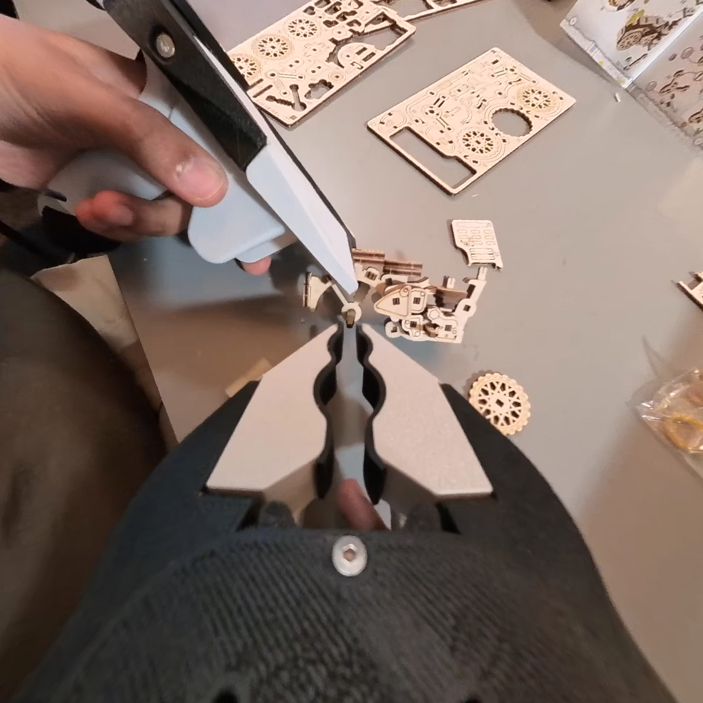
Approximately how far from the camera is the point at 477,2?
0.969ft

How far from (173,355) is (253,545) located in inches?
5.40

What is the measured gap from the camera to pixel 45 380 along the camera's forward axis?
0.476 feet

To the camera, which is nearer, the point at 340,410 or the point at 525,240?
the point at 340,410

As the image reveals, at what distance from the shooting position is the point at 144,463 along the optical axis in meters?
0.15

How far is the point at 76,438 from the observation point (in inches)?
5.45

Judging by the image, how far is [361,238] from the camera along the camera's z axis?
19.3 centimetres

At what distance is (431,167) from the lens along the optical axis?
0.22 metres

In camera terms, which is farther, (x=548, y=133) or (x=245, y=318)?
(x=548, y=133)

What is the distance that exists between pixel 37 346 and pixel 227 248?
11.7 centimetres

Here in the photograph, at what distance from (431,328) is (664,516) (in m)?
0.15

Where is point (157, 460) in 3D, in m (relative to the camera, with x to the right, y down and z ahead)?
(-0.101, 0.057, 0.153)

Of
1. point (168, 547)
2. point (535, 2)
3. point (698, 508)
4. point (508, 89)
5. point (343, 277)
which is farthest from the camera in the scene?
point (535, 2)

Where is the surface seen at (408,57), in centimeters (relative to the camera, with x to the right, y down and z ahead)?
(5.0, -25.7, 25.8)

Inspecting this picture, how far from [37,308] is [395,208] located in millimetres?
224

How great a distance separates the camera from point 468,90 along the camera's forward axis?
0.25 metres

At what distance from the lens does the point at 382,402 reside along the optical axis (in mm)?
89
